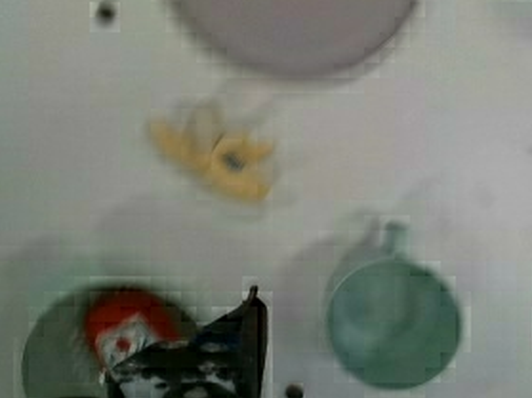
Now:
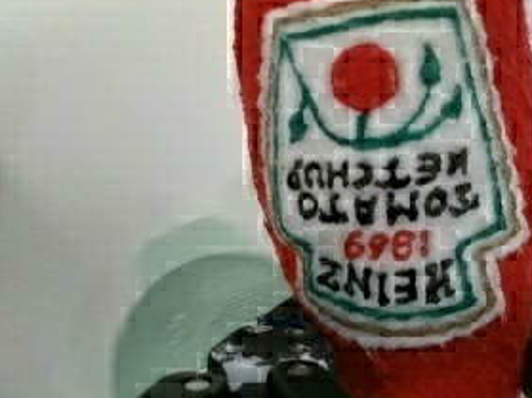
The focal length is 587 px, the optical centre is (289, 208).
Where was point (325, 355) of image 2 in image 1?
on the gripper
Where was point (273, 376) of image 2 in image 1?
on the gripper
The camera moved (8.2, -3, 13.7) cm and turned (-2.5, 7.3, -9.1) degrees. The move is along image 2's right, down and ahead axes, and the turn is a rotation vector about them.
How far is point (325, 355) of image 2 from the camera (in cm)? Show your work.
In image 1: it moves with the camera, so can't triangulate
Estimated depth ≈ 12.2 cm
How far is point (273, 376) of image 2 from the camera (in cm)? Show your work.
In image 1: it moves with the camera, so can't triangulate
Estimated depth ≈ 10.9 cm
